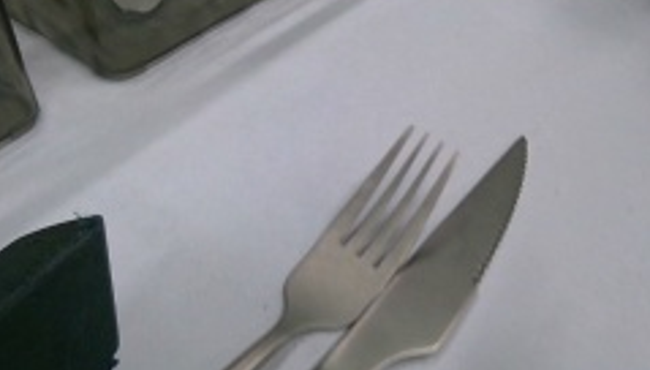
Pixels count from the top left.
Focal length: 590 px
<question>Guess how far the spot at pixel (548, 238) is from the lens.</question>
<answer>Relative to the camera, the spot at pixel (548, 238) sits at a depth of 18.1 cm.</answer>
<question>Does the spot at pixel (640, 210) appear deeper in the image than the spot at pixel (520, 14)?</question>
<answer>No.</answer>
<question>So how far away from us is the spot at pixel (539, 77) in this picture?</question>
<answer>The spot at pixel (539, 77) has a depth from the camera of 23.8 cm.</answer>
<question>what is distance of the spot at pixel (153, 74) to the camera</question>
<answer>The camera's distance to the spot at pixel (153, 74) comes out to 21.6 cm.</answer>
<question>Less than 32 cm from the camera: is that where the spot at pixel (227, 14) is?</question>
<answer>Yes.</answer>
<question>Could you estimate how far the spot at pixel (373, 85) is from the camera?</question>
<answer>The estimated depth of the spot at pixel (373, 85) from the camera is 22.4 cm.</answer>
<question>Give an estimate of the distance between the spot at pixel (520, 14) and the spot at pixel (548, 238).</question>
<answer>The direct distance between the spot at pixel (520, 14) and the spot at pixel (548, 238) works out to 13.0 cm.</answer>
